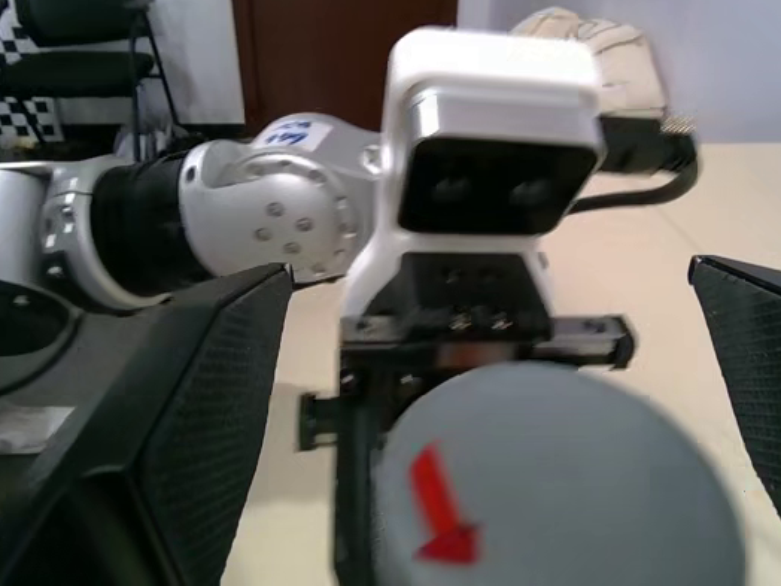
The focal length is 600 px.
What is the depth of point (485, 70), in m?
0.124
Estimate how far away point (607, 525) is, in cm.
7.3
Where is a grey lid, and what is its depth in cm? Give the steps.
Location: (580, 488)
Edges: (376, 474), (713, 474)
Apparent size = 713 - 376 = 337 px
Real size ~ 4.7 cm
Distance from the camera = focal length * real size / apparent size = 600 * 4.7 / 337 = 8.4 cm
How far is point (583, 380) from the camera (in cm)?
9.5
